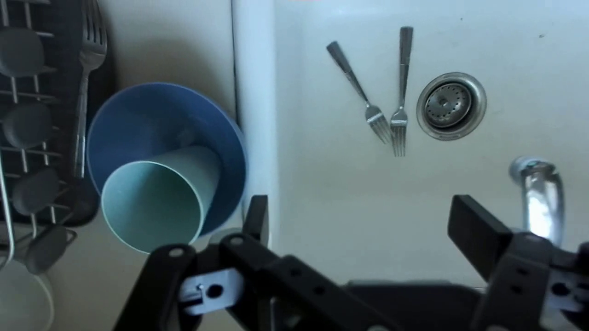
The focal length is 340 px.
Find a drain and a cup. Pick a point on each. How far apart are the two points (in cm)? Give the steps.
Drain: pixel (448, 105), depth ≈ 57.6 cm
Cup: pixel (198, 172), depth ≈ 31.2 cm
Gap across the image ≈ 36.7 cm
Depth gap = 57.6 − 31.2 = 26.4 cm
Distance = √(gap across the image² + depth gap²) = √(36.7² + 26.4²) = 45.2 cm
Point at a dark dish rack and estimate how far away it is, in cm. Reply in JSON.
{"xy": [30, 124], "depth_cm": 28.9}
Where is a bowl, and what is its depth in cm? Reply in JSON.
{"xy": [142, 116], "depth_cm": 38.9}
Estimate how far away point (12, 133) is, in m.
0.272
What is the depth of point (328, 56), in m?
0.541
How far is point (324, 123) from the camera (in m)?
0.571
